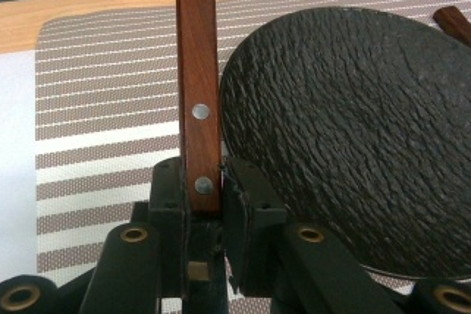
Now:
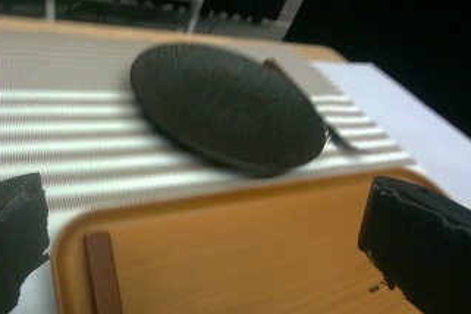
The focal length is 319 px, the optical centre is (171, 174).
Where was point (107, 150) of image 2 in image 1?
hidden
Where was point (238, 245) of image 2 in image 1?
out of view
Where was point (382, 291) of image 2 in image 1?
out of view
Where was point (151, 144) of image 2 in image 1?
hidden
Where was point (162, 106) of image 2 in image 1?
[264, 152]
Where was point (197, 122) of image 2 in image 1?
[318, 173]
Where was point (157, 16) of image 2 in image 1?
out of view
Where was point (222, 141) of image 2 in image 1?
[357, 207]
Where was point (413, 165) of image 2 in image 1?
out of view
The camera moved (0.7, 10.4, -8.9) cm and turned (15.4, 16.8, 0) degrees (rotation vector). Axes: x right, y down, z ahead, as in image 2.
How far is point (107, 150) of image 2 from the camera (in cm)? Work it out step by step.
Same point in image 1: hidden, so can't triangulate
Estimated depth ≈ 26.1 cm
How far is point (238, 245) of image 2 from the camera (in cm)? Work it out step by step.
Same point in image 1: out of view, so can't triangulate
Estimated depth ≈ 22.6 cm
